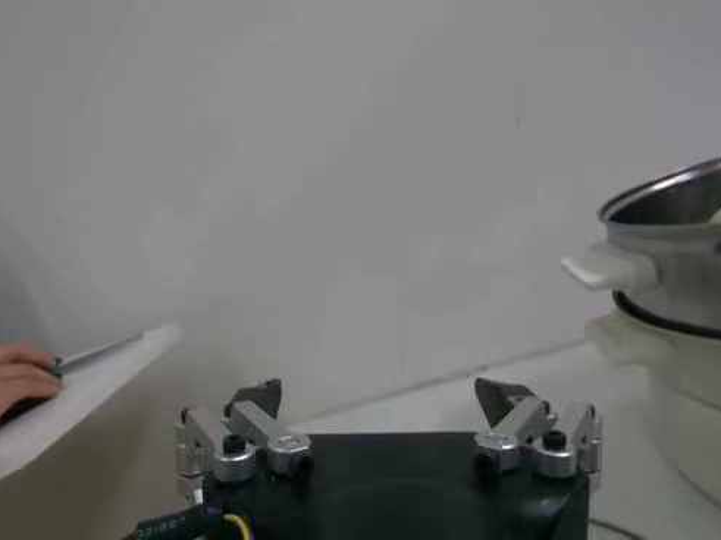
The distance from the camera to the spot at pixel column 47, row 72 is 66 cm.
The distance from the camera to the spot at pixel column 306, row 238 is 68 cm.
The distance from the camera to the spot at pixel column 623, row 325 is 38 cm.
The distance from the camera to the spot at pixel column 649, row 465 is 42 cm.
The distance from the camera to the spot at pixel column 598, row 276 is 34 cm.
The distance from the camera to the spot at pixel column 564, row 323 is 69 cm.
